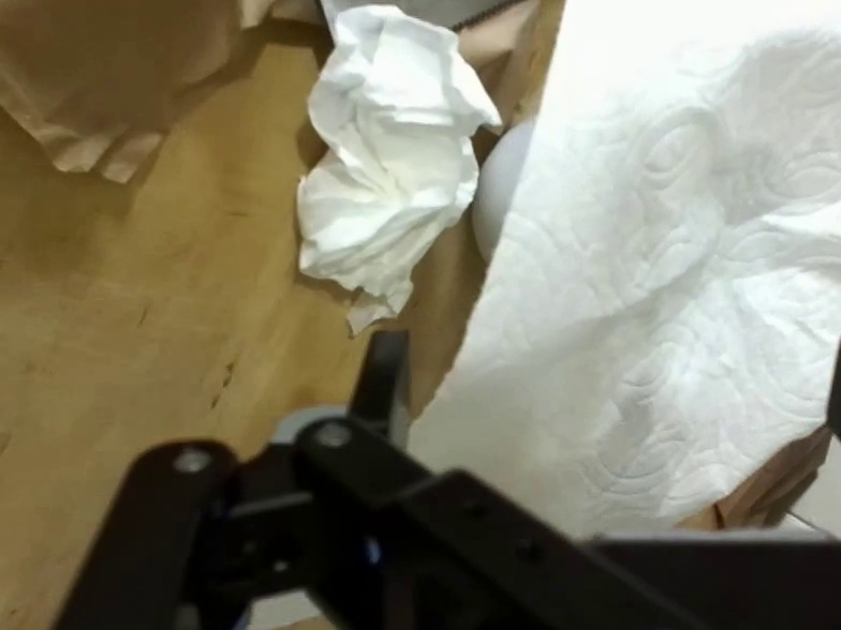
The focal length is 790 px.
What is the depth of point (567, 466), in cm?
24.2
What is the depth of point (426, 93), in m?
0.230
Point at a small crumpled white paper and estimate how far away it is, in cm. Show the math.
Location: (393, 154)
Edge pixels: (346, 288), (432, 24)
Span in the image = sqrt((432 - 346)^2 + (288 - 24)^2) = 278 px
Real span: about 8.8 cm
Depth = focal length * real span / span in the image = 790 * 8.8 / 278 = 25.0 cm
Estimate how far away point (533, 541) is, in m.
0.087
